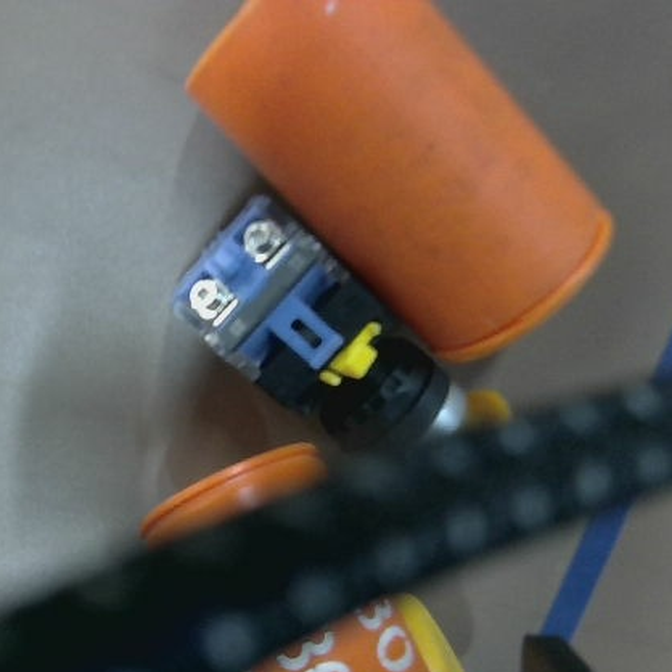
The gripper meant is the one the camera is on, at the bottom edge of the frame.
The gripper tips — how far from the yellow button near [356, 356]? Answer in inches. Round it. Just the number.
3
